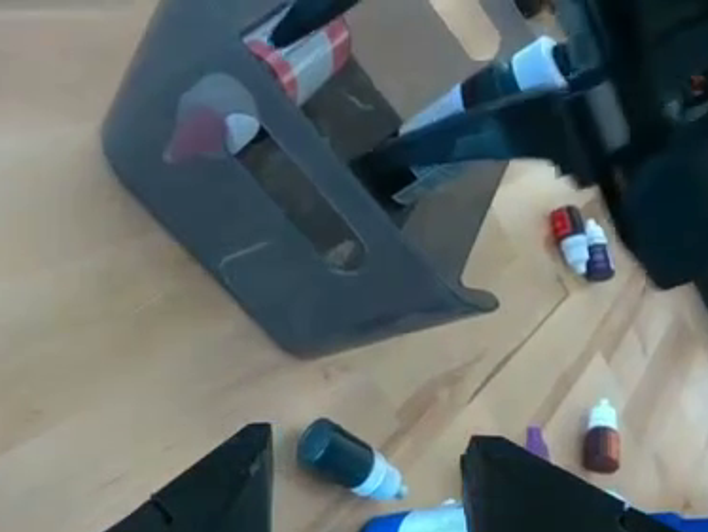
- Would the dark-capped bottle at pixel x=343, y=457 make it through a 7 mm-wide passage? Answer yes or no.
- No.
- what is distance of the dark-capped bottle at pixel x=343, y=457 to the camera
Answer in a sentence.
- Relative to the camera, the dark-capped bottle at pixel x=343, y=457 sits at a depth of 223 mm.
